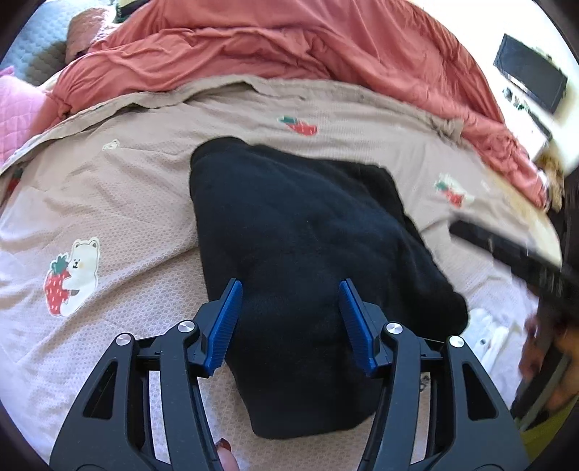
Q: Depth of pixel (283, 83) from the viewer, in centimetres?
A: I'd say 40.3 centimetres.
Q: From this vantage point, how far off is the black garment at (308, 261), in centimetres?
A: It's about 12.8 centimetres away.
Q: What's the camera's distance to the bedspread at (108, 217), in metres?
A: Close to 0.189 metres.
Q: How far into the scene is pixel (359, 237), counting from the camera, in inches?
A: It's 5.7 inches away.
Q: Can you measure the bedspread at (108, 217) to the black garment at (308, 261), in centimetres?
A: About 22.4 centimetres.
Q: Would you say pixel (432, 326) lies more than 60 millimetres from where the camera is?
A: Yes.
